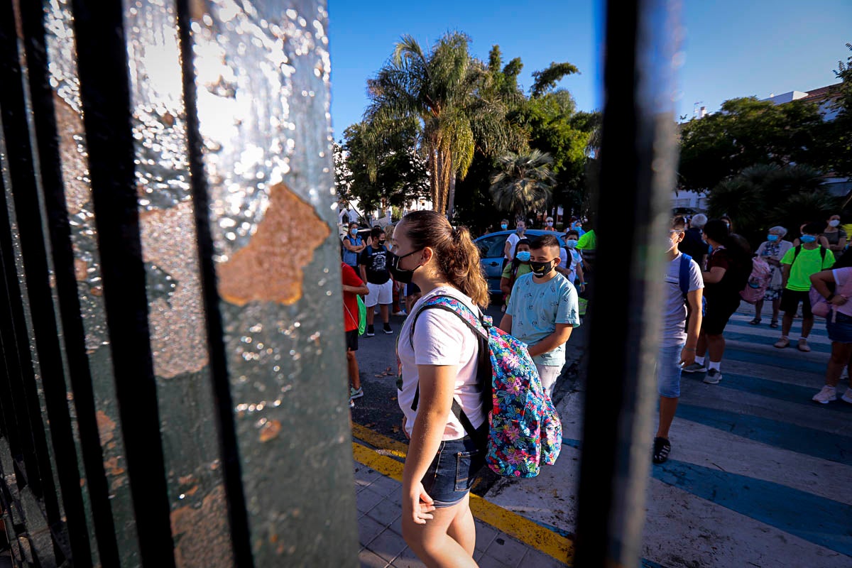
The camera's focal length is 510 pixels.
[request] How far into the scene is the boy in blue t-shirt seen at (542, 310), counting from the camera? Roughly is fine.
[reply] 2.7 m
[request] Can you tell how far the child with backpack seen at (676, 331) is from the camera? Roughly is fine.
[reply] 2.9 m
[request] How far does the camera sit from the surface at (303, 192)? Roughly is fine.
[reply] 0.9 m
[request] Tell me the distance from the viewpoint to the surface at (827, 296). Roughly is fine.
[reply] 3.8 m
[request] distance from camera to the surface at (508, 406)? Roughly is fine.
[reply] 1.8 m
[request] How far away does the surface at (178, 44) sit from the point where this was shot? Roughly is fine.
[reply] 0.8 m
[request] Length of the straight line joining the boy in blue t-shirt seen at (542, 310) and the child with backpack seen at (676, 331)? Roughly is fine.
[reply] 0.8 m
